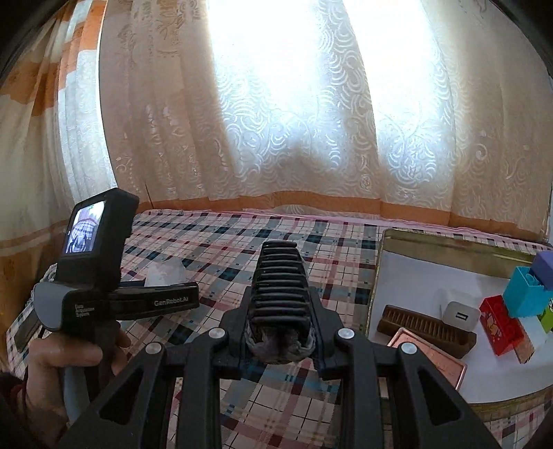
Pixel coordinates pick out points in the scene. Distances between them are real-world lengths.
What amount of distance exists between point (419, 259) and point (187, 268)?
1.041ft

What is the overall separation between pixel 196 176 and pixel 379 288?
431mm

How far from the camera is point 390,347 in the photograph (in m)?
0.07

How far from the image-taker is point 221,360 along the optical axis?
0.07 metres

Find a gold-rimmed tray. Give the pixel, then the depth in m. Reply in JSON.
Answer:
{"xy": [449, 242], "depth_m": 0.197}

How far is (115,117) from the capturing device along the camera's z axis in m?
0.39

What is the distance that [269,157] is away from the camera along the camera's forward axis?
386 mm

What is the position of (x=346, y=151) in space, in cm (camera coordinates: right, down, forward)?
(10.9, -14.2, 31.4)

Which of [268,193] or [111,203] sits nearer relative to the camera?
[111,203]

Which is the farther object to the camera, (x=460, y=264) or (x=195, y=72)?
(x=195, y=72)

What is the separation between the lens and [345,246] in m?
0.30

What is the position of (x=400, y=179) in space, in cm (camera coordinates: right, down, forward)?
(20.5, -9.9, 30.9)

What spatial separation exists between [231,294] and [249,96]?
12.83 inches

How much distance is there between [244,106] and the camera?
320 millimetres

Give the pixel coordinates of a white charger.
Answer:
[460,316]

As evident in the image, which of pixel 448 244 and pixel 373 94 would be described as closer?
pixel 448 244

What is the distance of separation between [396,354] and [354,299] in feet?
0.50

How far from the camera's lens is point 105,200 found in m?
0.12

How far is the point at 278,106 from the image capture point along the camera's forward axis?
0.34 m
